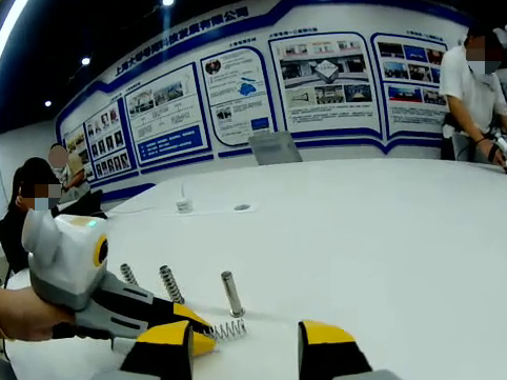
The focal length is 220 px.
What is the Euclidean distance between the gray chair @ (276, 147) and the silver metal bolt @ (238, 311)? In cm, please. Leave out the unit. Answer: 144.8
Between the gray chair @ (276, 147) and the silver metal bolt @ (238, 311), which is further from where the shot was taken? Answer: gray chair
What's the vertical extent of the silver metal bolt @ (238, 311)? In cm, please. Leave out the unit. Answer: 5.7
